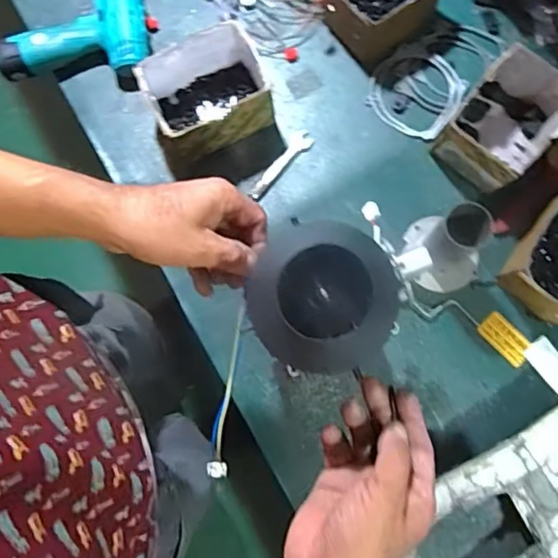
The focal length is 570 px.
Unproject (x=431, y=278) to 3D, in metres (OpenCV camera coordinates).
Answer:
(0.189, -0.003, 0.695)

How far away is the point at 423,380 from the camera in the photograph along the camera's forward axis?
708 mm

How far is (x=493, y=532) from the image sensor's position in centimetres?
67.1

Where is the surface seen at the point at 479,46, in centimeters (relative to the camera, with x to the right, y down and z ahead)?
(28.2, -32.8, 75.6)

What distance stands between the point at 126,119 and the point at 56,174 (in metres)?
0.41

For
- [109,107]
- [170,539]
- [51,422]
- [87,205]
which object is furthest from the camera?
[109,107]

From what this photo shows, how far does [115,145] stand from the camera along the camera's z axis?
0.78 metres

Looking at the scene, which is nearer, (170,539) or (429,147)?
(170,539)

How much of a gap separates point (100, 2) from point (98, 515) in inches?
26.16

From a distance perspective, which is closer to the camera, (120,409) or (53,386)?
(53,386)

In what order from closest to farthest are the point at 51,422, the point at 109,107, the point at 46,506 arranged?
the point at 46,506 < the point at 51,422 < the point at 109,107

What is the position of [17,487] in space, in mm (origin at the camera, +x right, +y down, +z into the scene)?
(-124, 98, 294)

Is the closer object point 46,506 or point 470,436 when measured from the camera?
point 46,506

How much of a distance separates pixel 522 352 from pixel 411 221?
0.21 m

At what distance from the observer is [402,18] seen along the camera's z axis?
685mm

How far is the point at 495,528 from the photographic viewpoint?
671 mm

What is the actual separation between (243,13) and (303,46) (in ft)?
0.33

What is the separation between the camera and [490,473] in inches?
24.58

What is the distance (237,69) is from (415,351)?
44.6 centimetres

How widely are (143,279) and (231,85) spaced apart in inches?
30.03

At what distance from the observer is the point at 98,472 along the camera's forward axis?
36.7cm

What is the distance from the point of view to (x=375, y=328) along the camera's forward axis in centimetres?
39.3

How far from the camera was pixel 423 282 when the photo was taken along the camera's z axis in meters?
0.70
